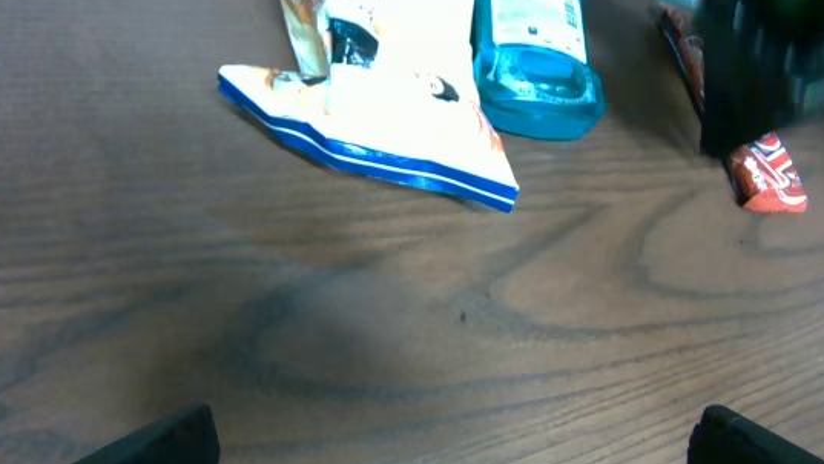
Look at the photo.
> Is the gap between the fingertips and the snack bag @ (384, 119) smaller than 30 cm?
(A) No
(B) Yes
(B)
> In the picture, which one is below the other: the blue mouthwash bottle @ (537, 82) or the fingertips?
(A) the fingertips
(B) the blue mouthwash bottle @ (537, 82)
(A)
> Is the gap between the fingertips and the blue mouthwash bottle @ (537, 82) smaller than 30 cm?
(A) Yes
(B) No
(A)
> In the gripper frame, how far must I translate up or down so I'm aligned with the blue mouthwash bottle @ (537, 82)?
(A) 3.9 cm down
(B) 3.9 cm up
(B)
